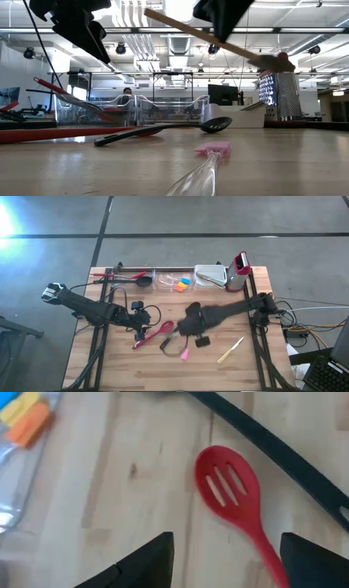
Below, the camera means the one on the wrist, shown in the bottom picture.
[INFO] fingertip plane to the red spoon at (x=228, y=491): 15.3 centimetres
